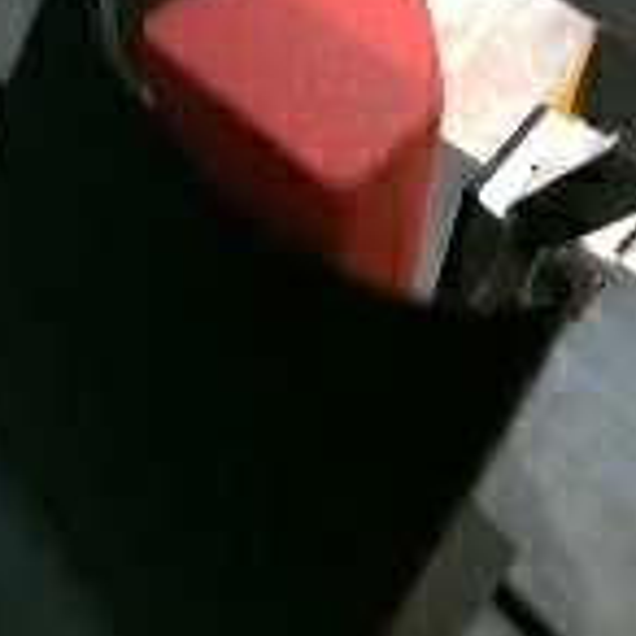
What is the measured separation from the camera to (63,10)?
0.14 m

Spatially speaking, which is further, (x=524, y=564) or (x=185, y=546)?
(x=524, y=564)

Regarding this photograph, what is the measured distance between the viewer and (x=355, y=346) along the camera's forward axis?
105 mm

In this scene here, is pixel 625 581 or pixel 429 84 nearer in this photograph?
pixel 429 84

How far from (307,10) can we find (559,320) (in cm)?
6.6

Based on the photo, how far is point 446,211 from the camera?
44.2 centimetres

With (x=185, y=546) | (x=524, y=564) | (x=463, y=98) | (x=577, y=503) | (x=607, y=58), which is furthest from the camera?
(x=463, y=98)

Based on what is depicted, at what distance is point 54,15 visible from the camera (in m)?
0.14

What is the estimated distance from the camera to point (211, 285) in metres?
0.12

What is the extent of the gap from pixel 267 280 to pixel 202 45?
37 mm

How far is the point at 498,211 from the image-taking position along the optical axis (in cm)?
10.7

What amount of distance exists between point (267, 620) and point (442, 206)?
361 mm

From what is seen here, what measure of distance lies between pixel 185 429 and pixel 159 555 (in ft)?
0.06

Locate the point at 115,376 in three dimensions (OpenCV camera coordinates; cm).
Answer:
(-3.8, 0.8, 12.4)

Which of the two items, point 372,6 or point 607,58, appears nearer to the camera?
point 607,58

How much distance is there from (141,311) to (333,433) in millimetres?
41

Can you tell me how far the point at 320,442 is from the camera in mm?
106

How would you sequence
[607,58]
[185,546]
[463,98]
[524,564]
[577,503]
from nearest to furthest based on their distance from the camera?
[607,58]
[185,546]
[524,564]
[577,503]
[463,98]

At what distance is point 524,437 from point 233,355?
0.873ft

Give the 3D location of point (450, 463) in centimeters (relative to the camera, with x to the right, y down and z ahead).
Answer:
(1.8, 1.5, 9.8)

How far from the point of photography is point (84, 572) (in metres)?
0.12

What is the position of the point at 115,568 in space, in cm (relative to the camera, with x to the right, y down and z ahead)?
(-3.6, 3.4, 11.9)

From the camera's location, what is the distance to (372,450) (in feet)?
0.34
